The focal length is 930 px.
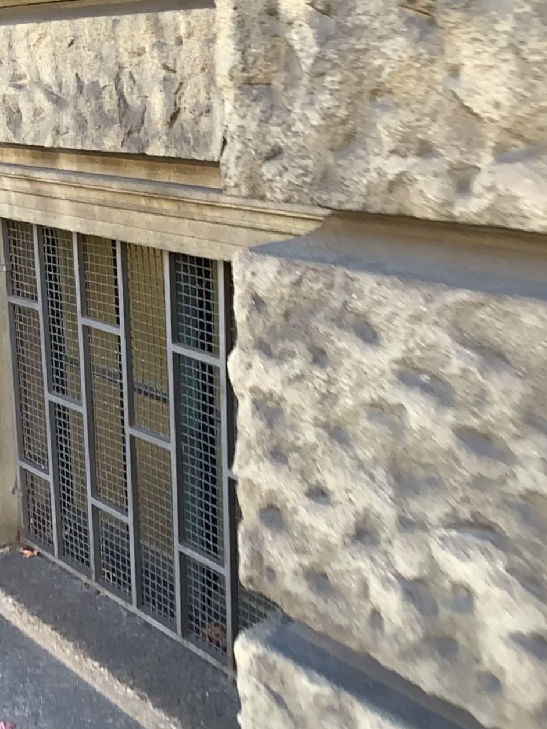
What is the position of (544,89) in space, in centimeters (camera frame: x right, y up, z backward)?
(22, 23, -76)

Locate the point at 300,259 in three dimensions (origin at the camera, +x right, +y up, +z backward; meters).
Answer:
(0.03, 0.11, -1.00)

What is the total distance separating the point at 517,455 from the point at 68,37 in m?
1.33

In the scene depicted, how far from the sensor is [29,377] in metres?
2.57

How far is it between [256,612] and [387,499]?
1.14 meters

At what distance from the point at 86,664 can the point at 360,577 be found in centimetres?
145

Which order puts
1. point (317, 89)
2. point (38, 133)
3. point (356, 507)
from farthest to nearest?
1. point (38, 133)
2. point (356, 507)
3. point (317, 89)

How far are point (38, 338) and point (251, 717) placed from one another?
1464 mm

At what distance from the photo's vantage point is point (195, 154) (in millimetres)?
1586

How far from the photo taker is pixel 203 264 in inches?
79.4

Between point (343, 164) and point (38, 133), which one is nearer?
point (343, 164)

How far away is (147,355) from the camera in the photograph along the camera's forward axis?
2.16 metres

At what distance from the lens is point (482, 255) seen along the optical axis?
899 millimetres

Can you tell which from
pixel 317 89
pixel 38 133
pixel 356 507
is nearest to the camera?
pixel 317 89

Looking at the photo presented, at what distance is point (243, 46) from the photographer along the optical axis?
0.97 metres

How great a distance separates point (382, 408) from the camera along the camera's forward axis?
960 millimetres

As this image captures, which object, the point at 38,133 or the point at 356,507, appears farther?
the point at 38,133

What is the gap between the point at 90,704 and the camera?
2194 millimetres

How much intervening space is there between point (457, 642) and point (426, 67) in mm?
567

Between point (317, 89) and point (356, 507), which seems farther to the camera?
point (356, 507)

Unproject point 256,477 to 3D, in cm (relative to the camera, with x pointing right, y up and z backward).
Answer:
(-2, -14, -114)

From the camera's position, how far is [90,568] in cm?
254

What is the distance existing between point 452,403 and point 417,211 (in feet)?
0.61
